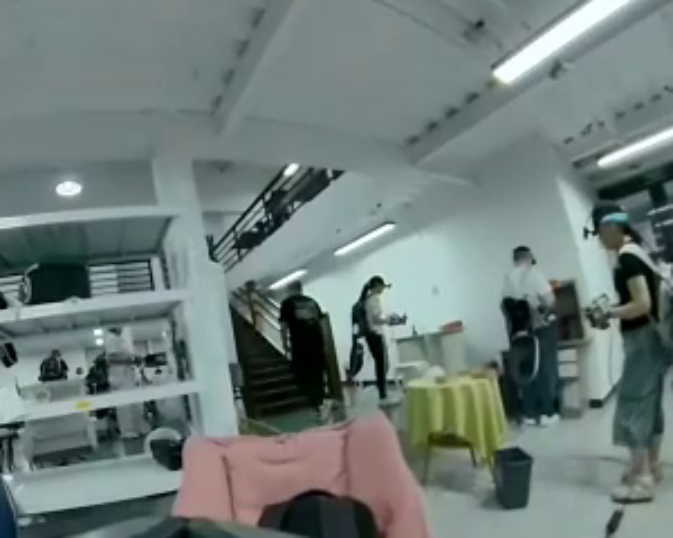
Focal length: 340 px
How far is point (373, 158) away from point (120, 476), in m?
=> 3.25 metres.
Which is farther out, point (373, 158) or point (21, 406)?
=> Point (373, 158).
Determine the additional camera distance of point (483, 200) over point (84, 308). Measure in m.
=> 3.17 metres.
